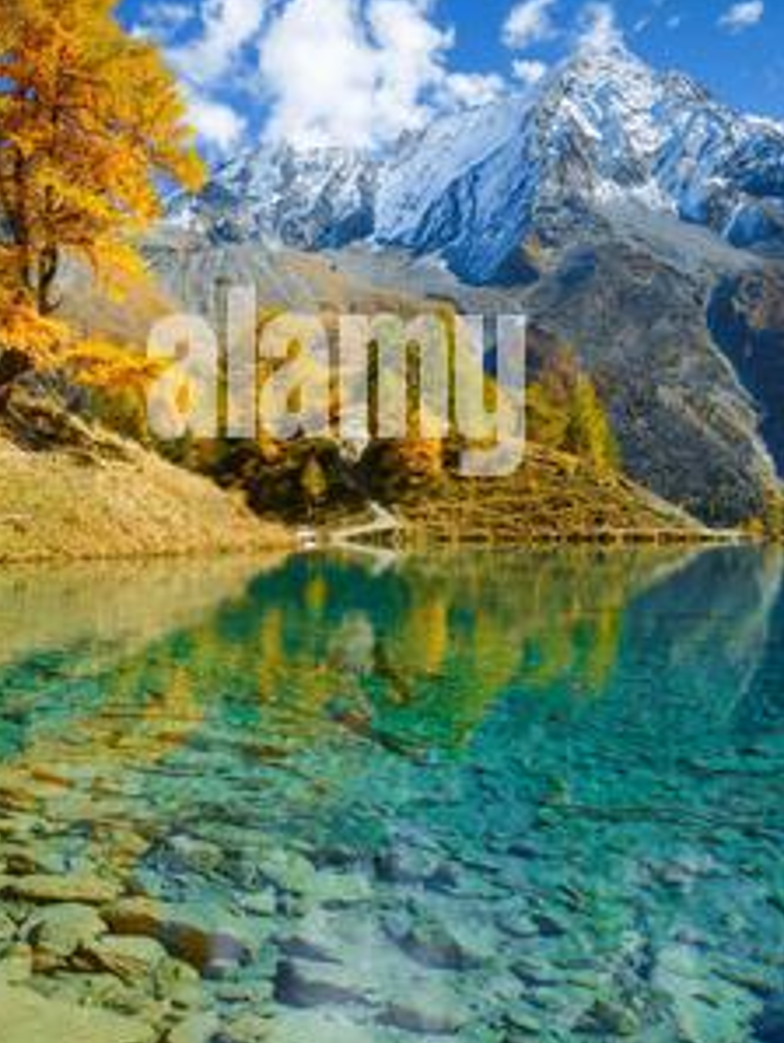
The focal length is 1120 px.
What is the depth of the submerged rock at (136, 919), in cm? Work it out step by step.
Edges: (102, 914), (162, 918)
Physical size ~ 35.4 cm
Size in pixels = sqrt((162 - 102)**2 + (918 - 914)**2) = 60 px
Distance = focal length * physical size / size in pixels = 1120 * 35.4 / 60 = 660.8 cm
